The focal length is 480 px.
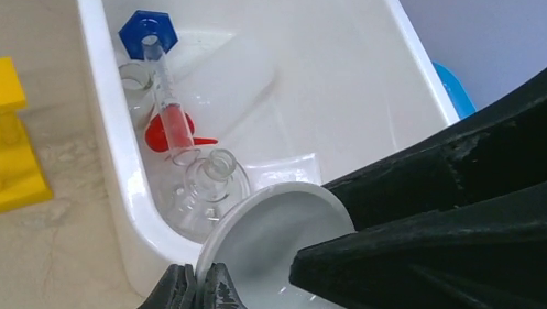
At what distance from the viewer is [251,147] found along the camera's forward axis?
47.3 cm

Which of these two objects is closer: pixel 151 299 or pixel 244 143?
pixel 151 299

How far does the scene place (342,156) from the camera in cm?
42.6

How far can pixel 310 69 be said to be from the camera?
464 mm

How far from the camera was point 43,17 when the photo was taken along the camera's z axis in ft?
1.52

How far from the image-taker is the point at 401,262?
12.5 cm

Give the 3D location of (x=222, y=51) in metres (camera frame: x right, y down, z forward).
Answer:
(-0.049, -0.098, 0.459)

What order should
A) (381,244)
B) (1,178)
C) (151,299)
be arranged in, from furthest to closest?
(1,178) → (381,244) → (151,299)

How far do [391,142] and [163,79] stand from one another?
0.20m

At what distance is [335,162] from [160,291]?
335 mm

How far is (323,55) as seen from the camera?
0.45 meters

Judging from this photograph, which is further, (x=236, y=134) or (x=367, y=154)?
(x=236, y=134)

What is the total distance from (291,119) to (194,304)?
385mm

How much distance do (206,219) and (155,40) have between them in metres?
0.19

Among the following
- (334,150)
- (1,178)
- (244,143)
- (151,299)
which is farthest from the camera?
(244,143)

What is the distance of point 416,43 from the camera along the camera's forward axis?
359 mm

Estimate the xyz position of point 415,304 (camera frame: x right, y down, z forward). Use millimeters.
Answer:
(39, 41, 132)

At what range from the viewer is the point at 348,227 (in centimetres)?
16.8

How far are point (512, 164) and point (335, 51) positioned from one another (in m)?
0.30

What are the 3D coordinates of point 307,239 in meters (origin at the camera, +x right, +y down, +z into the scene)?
(0.012, 0.030, 0.167)

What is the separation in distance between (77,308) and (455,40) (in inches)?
21.42

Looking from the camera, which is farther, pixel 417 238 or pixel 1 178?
pixel 1 178

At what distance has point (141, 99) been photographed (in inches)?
14.57
